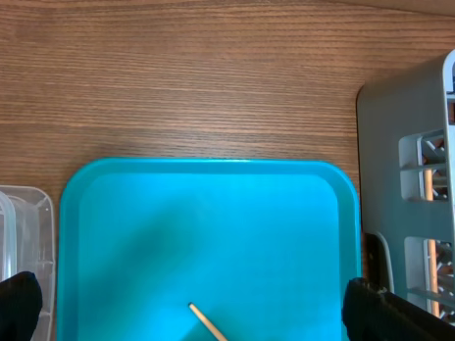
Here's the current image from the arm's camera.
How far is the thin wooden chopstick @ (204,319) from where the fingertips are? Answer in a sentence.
The distance separating the thin wooden chopstick @ (204,319) from the fingertips is 24.4 cm.

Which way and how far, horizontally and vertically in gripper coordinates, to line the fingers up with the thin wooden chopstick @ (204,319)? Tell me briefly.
Shift 1.2 cm right and 19.3 cm down.

